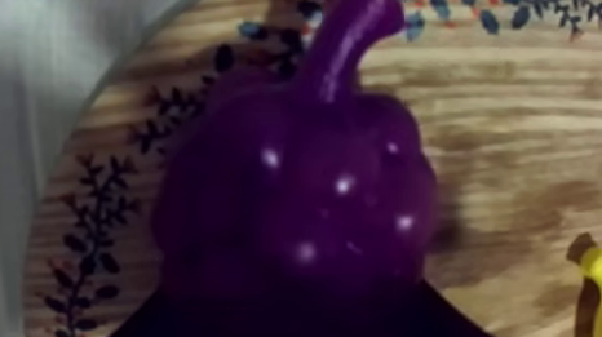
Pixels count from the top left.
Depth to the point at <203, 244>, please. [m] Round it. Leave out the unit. 0.11
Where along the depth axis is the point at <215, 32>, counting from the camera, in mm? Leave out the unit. 127
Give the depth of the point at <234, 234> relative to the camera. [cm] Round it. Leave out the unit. 10
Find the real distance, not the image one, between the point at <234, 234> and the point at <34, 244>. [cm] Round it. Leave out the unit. 8
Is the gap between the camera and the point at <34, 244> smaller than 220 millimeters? yes
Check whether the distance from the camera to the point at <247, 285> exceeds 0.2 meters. no
